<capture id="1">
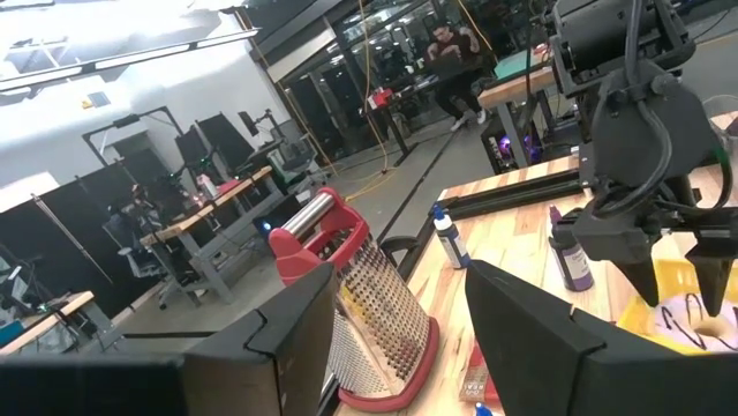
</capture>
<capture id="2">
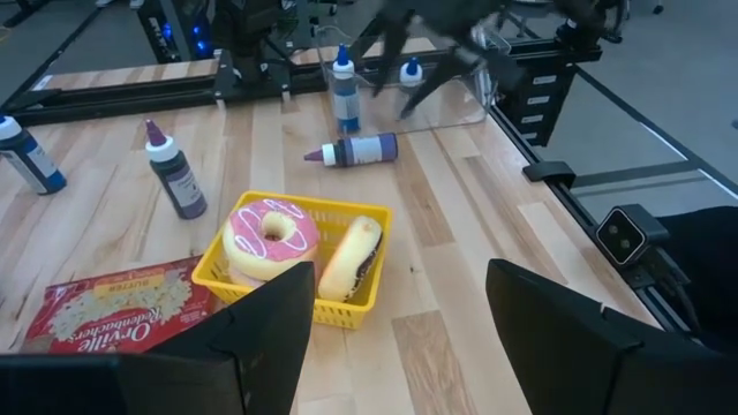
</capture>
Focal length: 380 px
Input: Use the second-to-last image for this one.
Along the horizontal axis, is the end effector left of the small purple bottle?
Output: yes
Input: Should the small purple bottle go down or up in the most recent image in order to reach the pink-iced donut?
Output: down
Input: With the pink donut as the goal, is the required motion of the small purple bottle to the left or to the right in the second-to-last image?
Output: right
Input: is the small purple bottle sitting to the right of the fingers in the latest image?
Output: no
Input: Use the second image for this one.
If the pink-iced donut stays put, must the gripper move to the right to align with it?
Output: no
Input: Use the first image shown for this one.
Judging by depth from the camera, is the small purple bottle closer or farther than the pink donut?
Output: farther
